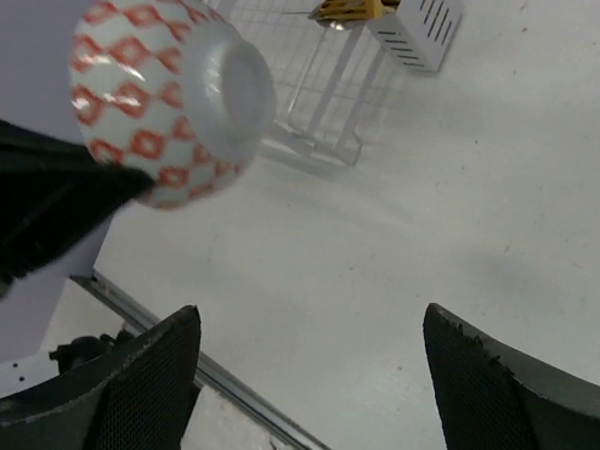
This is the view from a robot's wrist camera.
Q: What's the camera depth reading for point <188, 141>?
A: 23.7 cm
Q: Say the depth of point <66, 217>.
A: 24.5 cm
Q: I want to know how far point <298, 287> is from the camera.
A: 58.2 cm
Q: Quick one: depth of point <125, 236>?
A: 82.6 cm
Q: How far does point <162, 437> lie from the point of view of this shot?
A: 11.2 cm
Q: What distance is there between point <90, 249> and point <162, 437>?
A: 83.3 cm
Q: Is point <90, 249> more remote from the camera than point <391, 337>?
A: yep
